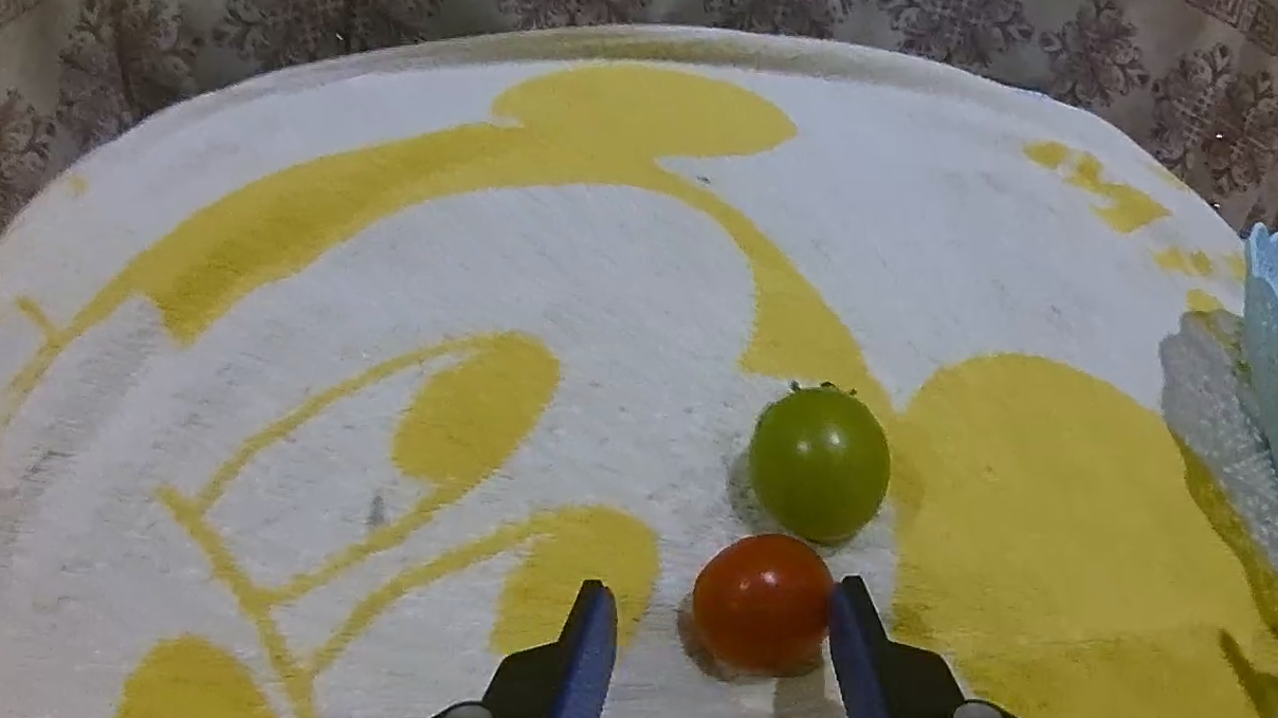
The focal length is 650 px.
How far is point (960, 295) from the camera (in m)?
0.226
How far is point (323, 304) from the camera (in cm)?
18.1
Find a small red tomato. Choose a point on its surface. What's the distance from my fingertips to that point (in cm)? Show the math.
Where the fingertips would meet: pixel (720, 598), depth ~ 13.1 cm
Small red tomato: pixel (761, 599), depth ~ 11.8 cm
Ahead = object depth - fingertip depth = 11.8 - 13.1 = -1.3 cm
Right of the fingertips ~ 0.8 cm
Down from the fingertips ~ -0.3 cm
Total distance = sqrt(ahead**2 + right**2 + down**2) = sqrt((-1.3)**2 + 0.8**2 + (-0.3)**2) = 1.6 cm
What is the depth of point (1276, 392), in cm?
15.7
